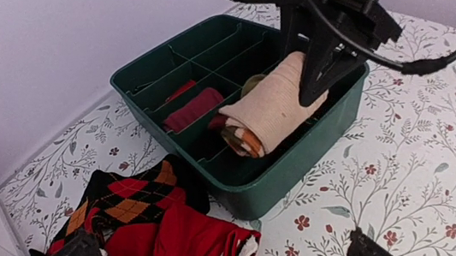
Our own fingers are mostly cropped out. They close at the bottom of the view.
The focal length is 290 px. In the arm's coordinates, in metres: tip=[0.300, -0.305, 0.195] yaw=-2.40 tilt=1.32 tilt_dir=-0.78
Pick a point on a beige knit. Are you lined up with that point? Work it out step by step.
Beige knit: at (269, 110)
Spot straight below the gripper: below the picture
Error right in the picture ≈ 0.029 m
Error up in the picture ≈ 0.131 m
Picture right, in the arm's axes = (cos(yaw), sin(yaw)) = (cos(-2.40), sin(-2.40)) = (-0.737, -0.675)
Picture up, in the arm's axes = (-sin(yaw), cos(yaw)) = (0.675, -0.737)
Move = error right · picture right + error up · picture up = 0.029 · (-0.737, -0.675) + 0.131 · (0.675, -0.737) = (0.067, -0.116) m
Target = tip + move = (0.300, -0.305) + (0.067, -0.116) = (0.367, -0.421) m
Length of the move = √(0.067² + (-0.116)²) = 0.134 m
Lined up (within 0.02 m)? 0.134 ≥ 0.02, so no
